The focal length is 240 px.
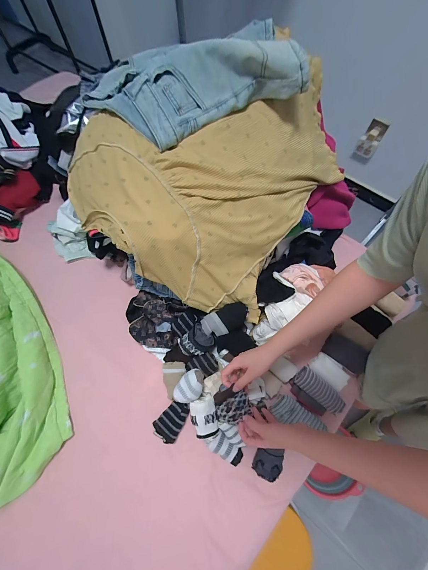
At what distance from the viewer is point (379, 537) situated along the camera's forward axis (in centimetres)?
96.8

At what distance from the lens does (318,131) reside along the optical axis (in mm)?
668

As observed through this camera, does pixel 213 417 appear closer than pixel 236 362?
No

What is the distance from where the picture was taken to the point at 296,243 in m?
0.662

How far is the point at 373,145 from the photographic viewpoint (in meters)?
1.368

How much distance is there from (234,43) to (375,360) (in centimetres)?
69.8

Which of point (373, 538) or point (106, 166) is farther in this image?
point (373, 538)

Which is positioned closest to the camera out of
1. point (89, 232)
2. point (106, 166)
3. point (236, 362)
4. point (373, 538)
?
point (236, 362)

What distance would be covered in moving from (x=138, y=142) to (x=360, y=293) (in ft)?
1.613

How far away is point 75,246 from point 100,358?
0.366 metres

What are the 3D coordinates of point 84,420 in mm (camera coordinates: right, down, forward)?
(-366, 390, 642)

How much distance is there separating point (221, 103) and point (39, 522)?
3.269ft

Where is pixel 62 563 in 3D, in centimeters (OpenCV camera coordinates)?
(-33.3, 61.5, 46.1)

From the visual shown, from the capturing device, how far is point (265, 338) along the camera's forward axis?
2.011 ft

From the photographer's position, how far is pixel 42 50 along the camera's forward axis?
2047mm

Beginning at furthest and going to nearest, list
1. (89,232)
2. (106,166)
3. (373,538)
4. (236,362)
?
(373,538) > (89,232) > (106,166) > (236,362)

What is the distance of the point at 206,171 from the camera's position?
502 mm

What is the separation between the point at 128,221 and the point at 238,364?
1.174 feet

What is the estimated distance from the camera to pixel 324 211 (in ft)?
2.364

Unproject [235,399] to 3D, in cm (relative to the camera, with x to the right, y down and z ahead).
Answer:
(4.2, 22.8, 45.3)

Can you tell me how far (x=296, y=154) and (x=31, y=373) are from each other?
818mm

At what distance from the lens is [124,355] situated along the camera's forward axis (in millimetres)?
695
